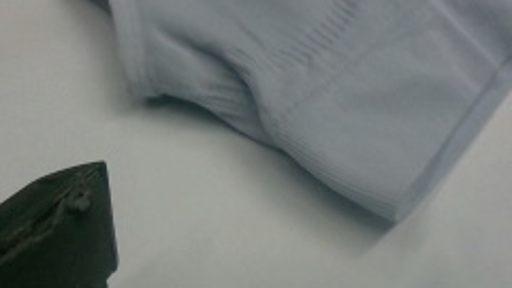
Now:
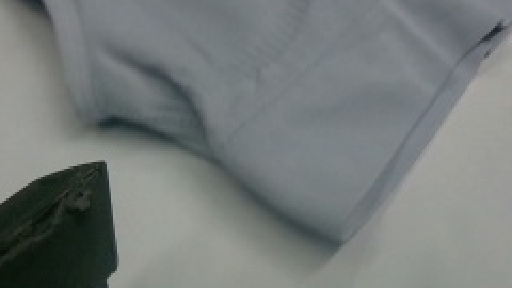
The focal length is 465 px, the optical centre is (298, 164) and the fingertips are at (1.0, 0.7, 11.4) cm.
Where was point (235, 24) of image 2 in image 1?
[287, 13]
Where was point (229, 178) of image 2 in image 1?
[279, 157]
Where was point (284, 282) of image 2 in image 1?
[333, 261]
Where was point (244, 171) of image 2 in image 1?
[296, 149]
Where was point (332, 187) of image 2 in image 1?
[384, 169]
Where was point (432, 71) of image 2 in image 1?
[477, 70]
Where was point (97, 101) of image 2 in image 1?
[149, 77]
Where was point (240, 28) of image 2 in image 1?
[290, 17]
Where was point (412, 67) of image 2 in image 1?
[459, 64]
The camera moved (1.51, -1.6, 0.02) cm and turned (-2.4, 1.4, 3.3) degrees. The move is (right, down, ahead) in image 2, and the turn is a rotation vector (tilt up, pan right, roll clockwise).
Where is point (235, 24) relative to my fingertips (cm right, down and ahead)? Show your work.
Match in image 1: (287, 13)
Lens distortion: small
Corrected for the turn = (287, 13) rotated by (2.4, -1.4, -3.3) degrees = (266, -8)
Shift in y = -8 - 24 = -32 px
Pixels from centre = -8 - 164 = -172 px
Depth = (focal length * move down - pixels from centre * move ahead) / shift = (465 * (-1.6) - (-172) * 0.02) / (-32) = (-744 - (-3.44)) / (-32) = -740.56 / (-32) = 23.1 cm
Right of the camera = (x - centre x) * depth / focal length = (235 - 298) * 23.1 / 465 = -3.1 cm
Down from the camera = (y - centre y) * depth / focal length = (24 - 164) * 23.1 / 465 = -7.0 cm
Offset = (right, down, depth) - fingertips = (-3.1, -7.0, 23.1) - (1.0, 0.7, 11.4) = (-4.1, -7.7, 11.7) cm
Between the fingers? no
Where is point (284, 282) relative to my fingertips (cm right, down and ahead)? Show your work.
Match in image 1: (333, 261)
Lens distortion: small
Corrected for the turn = (333, 261) rotated by (2.4, -1.4, -3.3) degrees = (326, 239)
Shift in y = 239 - 282 = -43 px
Pixels from centre = 239 - 164 = 75 px
Depth = (focal length * move down - pixels from centre * move ahead) / shift = (465 * (-1.6) - 75 * 0.02) / (-43) = (-744 - 1.5) / (-43) = -745.5 / (-43) = 17.3 cm
Right of the camera = (x - centre x) * depth / focal length = (284 - 298) * 17.3 / 465 = -0.5 cm
Down from the camera = (y - centre y) * depth / focal length = (282 - 164) * 17.3 / 465 = 4.4 cm
Offset = (right, down, depth) - fingertips = (-0.5, 4.4, 17.3) - (1.0, 0.7, 11.4) = (-1.5, 3.7, 5.9) cm
Between the fingers? no
